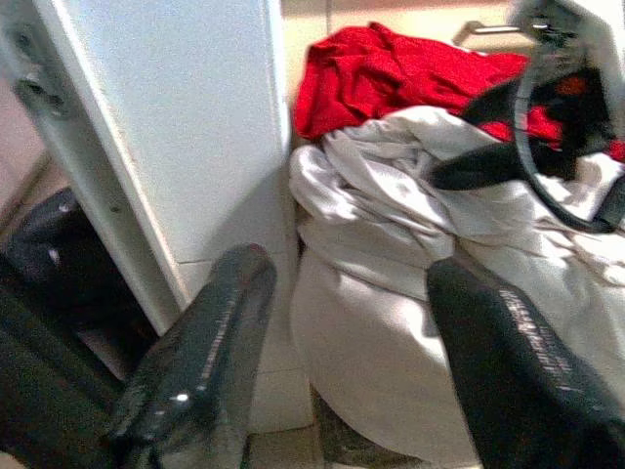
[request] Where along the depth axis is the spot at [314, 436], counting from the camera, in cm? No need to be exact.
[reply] approx. 79cm
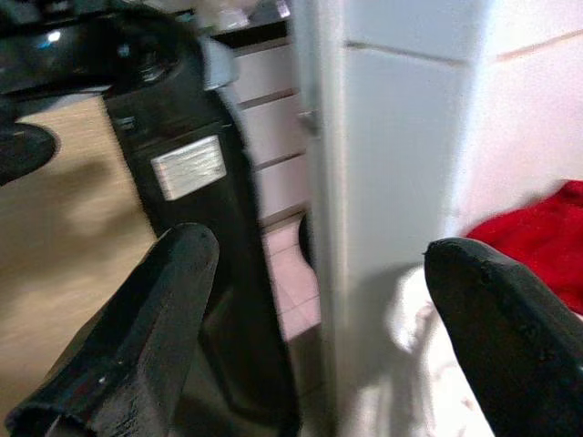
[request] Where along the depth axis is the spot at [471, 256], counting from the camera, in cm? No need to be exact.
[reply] approx. 8cm
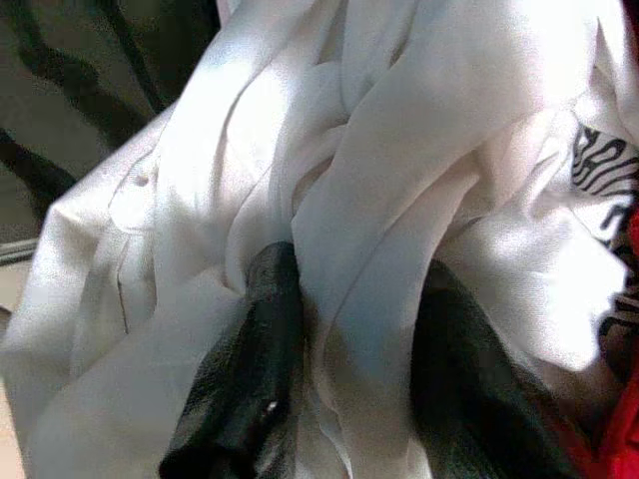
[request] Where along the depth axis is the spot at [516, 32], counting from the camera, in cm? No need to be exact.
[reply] approx. 7cm
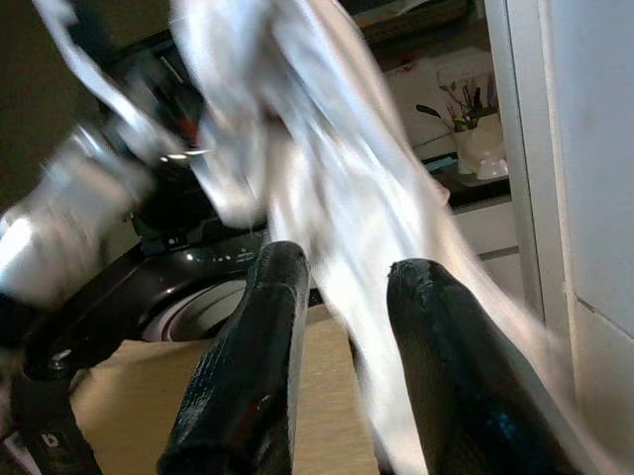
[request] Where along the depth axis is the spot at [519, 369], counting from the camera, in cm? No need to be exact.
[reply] approx. 6cm
